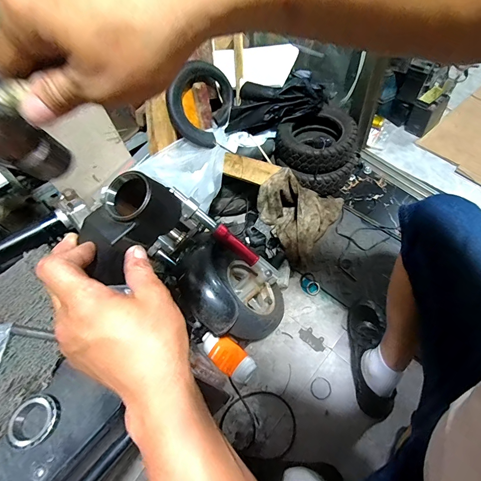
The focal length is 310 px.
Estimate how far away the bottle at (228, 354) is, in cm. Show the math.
Opposite edges: (203, 334), (250, 377)
Actual size ~ 16.6 cm
Size in the image = sqrt((250 - 203)**2 + (377 - 334)**2) = 64 px
Distance from the camera = focal length * actual size / size in the image = 310 * 16.6 / 64 = 80.4 cm
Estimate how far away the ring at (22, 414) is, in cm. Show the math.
Opposite edges: (10, 445), (56, 400)
Actual size ~ 6.0 cm
Size in the image = sqrt((56 - 10)**2 + (445 - 400)**2) = 64 px
Distance from the camera = focal length * actual size / size in the image = 310 * 6.0 / 64 = 29.1 cm
